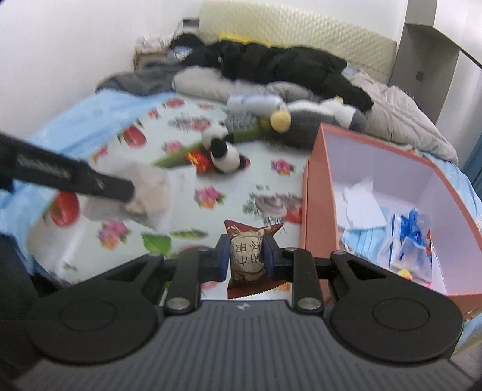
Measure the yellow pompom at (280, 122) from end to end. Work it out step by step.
Real span ≈ 5.3 cm
Endpoints: (280, 109), (280, 132)
Apparent span = 132 - 109 = 23 px
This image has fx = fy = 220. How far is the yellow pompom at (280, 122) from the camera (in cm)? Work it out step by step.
Depth = focal length × real span / apparent span = 220 × 5.3 / 23 = 50.7 cm
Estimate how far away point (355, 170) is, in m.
0.438
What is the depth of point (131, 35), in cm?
136.3
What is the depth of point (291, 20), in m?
1.505
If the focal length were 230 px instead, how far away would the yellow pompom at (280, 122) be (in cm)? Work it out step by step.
Depth = focal length × real span / apparent span = 230 × 5.3 / 23 = 53.0 cm
